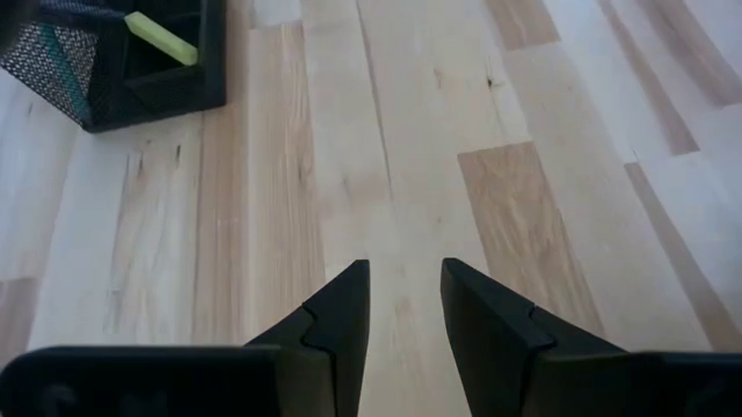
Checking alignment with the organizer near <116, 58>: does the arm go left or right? left
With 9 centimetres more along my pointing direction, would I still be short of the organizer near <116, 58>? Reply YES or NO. YES
